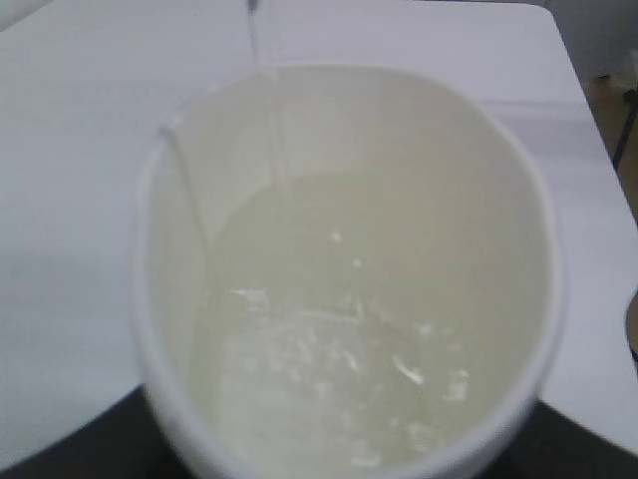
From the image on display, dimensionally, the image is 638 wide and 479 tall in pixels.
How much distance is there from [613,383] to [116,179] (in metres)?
0.29

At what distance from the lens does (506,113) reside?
356 millimetres

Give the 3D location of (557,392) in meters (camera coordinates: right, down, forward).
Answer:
(0.096, 0.068, 0.200)

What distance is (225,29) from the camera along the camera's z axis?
19.43 inches

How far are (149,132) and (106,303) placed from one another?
0.16 meters

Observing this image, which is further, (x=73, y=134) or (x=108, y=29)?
(x=108, y=29)

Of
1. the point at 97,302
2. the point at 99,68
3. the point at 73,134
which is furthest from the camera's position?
the point at 99,68

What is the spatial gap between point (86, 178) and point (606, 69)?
5.378 feet

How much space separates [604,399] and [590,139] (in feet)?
0.64

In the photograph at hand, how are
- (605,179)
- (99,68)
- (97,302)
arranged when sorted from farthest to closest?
(99,68), (605,179), (97,302)

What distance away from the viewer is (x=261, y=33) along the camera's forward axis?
484mm

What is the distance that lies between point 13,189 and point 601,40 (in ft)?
5.26

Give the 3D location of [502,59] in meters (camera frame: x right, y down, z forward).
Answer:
(0.157, -0.140, 0.421)

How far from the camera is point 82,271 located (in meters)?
0.26

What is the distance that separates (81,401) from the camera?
20.7cm

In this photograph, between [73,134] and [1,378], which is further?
[73,134]

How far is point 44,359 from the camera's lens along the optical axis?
0.22 m

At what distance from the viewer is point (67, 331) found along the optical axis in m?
0.23

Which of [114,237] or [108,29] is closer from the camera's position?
[114,237]

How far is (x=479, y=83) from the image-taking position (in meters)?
0.39

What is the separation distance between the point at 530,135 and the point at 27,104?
382mm

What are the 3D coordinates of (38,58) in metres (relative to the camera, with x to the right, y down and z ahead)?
(-0.259, -0.152, 0.457)

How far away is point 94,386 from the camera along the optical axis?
21.2 cm
